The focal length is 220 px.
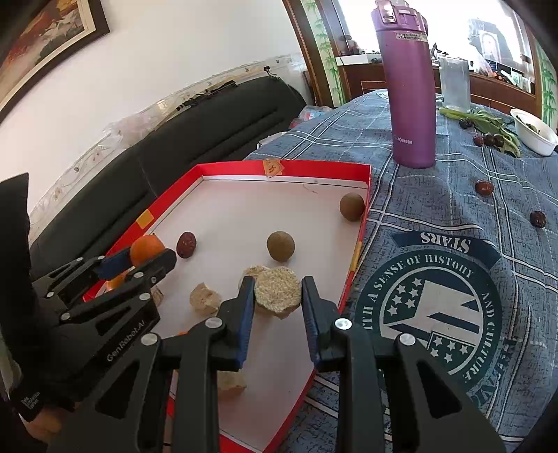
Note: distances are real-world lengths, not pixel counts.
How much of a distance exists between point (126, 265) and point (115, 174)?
2.714ft

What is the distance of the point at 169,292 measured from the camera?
173 mm

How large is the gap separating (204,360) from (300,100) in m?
1.41

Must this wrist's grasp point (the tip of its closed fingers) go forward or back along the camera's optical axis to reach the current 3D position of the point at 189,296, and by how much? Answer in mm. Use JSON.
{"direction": "forward", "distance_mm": 20}

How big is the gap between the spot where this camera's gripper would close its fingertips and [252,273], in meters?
0.02

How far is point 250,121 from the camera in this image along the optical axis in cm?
100.6

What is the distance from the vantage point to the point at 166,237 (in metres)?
0.24

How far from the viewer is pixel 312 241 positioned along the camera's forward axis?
181 mm

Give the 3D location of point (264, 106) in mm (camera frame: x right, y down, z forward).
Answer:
(-65, -683, 1041)

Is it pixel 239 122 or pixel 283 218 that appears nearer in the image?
pixel 283 218

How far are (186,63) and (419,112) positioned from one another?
1.27 m

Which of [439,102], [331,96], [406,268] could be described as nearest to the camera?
[406,268]

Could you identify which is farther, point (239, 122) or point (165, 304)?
point (239, 122)

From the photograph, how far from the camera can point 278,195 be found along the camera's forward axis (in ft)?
0.80

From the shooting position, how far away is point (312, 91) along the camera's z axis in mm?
1515

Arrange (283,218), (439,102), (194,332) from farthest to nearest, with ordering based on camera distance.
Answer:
(439,102)
(283,218)
(194,332)

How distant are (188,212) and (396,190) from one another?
0.835ft

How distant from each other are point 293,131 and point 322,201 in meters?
0.23

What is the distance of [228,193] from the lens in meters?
0.28

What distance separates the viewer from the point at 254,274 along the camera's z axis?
0.14 meters

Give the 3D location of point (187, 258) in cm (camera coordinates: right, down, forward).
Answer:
(-8.9, 2.8, 20.0)

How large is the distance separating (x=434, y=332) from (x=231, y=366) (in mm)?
124

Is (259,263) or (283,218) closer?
(259,263)

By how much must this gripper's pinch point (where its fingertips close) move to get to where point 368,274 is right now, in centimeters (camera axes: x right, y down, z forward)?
(6.8, -0.3, 2.0)

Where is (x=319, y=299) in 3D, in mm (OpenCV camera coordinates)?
(20, 33, 96)

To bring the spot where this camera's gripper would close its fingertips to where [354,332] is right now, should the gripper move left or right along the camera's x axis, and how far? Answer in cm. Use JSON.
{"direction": "right", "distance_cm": 2.9}

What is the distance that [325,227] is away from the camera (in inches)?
7.47
